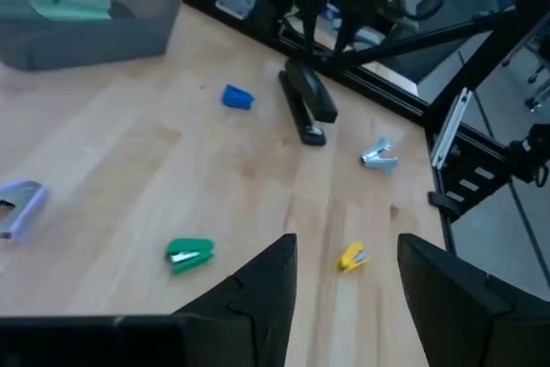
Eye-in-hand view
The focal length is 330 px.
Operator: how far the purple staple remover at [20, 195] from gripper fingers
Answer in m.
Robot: It's 0.270 metres.
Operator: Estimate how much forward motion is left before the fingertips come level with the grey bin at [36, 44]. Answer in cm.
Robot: That'd be 24.4 centimetres.
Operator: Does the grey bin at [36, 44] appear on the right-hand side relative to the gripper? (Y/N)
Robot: N
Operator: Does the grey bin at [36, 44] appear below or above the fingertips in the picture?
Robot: The grey bin at [36, 44] appears above the fingertips in the picture.
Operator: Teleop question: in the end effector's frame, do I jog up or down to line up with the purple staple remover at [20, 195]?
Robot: You'd move down.
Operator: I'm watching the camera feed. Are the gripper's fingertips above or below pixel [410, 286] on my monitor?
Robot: In the image, the gripper's fingertips are above pixel [410, 286].
